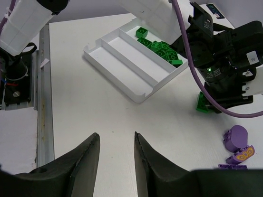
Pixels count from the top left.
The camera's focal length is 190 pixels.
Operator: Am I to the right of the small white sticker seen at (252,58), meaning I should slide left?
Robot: no
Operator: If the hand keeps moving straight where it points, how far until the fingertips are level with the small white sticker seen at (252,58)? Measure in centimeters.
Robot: 20.2
